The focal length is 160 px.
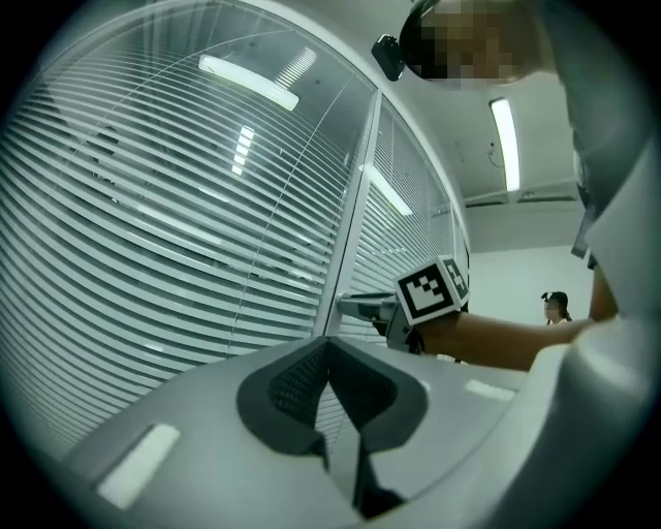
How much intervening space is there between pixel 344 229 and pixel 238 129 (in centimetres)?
31.1

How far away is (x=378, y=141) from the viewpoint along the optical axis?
1.740 ft

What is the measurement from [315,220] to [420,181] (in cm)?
80.7

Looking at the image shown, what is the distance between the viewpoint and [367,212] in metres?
0.437

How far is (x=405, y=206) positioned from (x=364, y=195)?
322 millimetres

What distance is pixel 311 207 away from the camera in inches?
12.48

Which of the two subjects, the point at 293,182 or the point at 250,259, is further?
the point at 293,182

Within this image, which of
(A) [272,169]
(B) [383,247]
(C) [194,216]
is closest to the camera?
(C) [194,216]

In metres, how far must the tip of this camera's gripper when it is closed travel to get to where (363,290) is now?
0.307

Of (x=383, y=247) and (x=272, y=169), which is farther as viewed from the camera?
(x=383, y=247)

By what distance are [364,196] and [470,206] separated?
3.454 m

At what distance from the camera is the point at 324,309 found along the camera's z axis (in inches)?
12.07

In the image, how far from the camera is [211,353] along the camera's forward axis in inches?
7.38

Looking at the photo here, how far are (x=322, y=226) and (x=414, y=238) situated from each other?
48.1 cm

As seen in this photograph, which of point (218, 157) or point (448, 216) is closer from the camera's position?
point (218, 157)

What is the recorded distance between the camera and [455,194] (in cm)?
154.0

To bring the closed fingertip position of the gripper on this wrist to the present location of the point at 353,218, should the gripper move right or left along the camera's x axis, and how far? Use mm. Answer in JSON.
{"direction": "right", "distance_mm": 45}

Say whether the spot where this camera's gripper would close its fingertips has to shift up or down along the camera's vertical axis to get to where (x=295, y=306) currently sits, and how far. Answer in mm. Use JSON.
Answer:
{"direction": "down", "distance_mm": 31}

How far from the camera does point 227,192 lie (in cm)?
22.1

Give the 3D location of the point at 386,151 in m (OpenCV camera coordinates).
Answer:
(0.237, -0.473, 0.560)

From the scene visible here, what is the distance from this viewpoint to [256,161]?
0.824 feet

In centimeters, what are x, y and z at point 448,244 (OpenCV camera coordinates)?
(89.0, -13.7, 101.2)

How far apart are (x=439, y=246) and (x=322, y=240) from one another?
2.836 feet

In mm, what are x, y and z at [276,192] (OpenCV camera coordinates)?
(-105, -134, 276)

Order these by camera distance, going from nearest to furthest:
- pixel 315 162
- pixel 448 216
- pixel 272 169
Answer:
pixel 272 169 < pixel 315 162 < pixel 448 216

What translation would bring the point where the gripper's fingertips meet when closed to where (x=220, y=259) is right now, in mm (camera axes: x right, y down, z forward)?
(-179, -57, 102)

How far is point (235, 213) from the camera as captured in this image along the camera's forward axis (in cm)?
23.2
